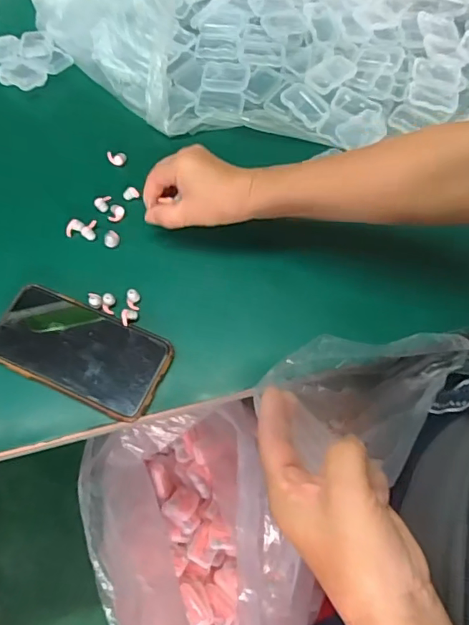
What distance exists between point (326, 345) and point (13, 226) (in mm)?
329

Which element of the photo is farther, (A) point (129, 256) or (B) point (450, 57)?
(B) point (450, 57)

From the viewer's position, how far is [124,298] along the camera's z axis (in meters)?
0.476

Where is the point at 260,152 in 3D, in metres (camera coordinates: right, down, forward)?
(0.029, -0.185, 0.576)

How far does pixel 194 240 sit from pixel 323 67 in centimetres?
28.1

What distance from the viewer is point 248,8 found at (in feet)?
2.121

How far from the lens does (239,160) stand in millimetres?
586

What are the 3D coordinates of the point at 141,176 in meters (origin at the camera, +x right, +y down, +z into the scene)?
(-0.103, -0.150, 0.548)

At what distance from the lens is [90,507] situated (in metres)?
0.478

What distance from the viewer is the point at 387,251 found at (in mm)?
522

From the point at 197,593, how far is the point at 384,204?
22.64 inches

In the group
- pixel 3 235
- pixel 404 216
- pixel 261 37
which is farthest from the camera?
pixel 261 37

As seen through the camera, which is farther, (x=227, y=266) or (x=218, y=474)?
(x=218, y=474)

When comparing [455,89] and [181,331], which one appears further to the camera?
[455,89]

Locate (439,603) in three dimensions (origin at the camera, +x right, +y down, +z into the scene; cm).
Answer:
(10.3, 14.6, 25.8)

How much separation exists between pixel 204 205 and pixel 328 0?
1.239 feet

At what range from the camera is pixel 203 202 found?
45.0 cm

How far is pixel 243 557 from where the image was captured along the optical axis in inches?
19.73

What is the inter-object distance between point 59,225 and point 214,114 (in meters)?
0.218

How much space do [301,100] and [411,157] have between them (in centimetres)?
25.1

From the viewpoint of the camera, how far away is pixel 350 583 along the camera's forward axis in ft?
0.807

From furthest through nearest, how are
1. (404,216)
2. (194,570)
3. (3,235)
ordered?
(194,570) → (3,235) → (404,216)

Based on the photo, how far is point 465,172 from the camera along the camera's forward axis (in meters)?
0.357
